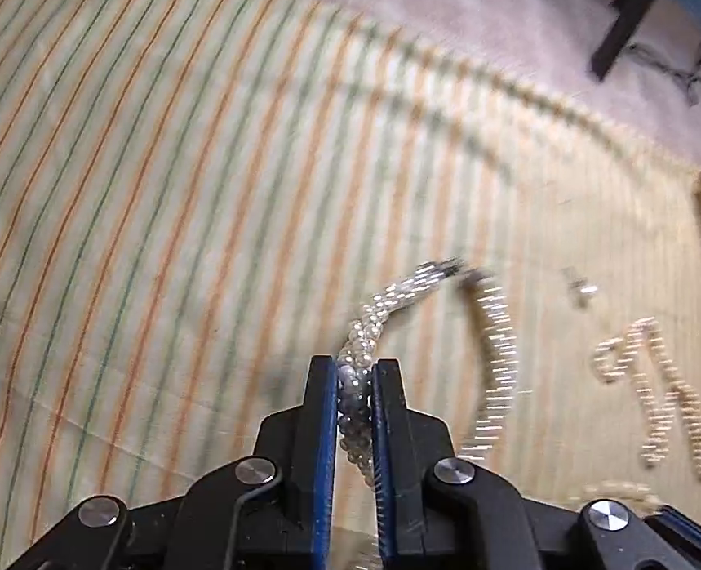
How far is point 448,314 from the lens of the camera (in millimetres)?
185

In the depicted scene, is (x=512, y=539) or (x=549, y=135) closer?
(x=512, y=539)

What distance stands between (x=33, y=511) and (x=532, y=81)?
0.956 ft

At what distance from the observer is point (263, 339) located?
159 mm

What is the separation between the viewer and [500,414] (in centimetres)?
18.1

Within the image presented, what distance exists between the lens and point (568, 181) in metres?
0.228

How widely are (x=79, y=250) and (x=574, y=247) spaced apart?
20.5 cm

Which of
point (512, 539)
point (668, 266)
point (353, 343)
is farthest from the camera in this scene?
point (668, 266)

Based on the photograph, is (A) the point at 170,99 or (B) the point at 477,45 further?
(B) the point at 477,45

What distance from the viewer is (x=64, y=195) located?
0.475ft

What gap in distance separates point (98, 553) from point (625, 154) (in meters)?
0.294

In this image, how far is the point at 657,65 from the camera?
0.323 metres

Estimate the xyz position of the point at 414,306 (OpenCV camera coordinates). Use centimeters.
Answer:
(2.3, 0.8, 18.1)

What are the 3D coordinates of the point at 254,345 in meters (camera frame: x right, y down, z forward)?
(-0.030, 0.019, 0.157)

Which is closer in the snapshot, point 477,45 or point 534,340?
point 534,340

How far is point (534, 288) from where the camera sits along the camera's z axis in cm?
20.3

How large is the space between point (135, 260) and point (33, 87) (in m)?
0.079

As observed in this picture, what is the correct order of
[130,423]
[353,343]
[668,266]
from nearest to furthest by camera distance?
[130,423], [353,343], [668,266]

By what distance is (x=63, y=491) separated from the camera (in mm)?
123

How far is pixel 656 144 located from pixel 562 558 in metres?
0.300

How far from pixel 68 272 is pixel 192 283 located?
0.041 meters

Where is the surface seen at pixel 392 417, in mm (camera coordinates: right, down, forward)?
(9, 27, 99)

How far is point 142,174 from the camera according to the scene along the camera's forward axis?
157 millimetres
